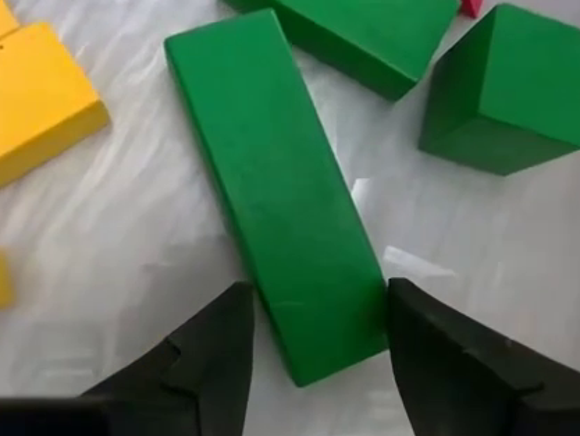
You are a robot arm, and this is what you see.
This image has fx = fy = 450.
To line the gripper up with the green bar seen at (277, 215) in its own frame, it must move two centimetres up.
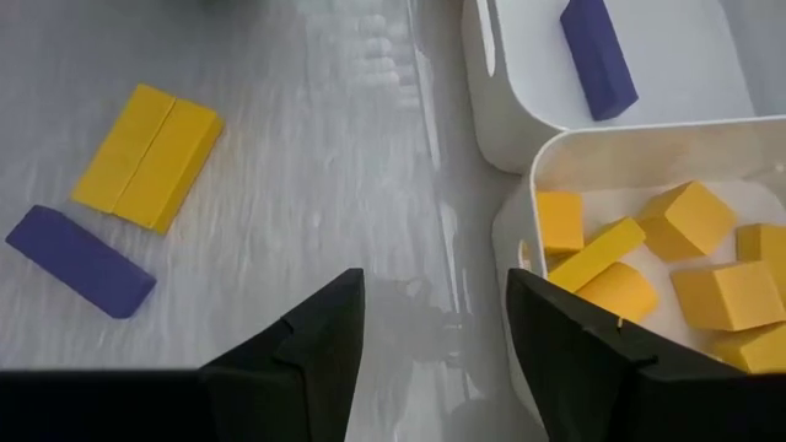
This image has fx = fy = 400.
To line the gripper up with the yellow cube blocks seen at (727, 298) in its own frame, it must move five centimetres down.
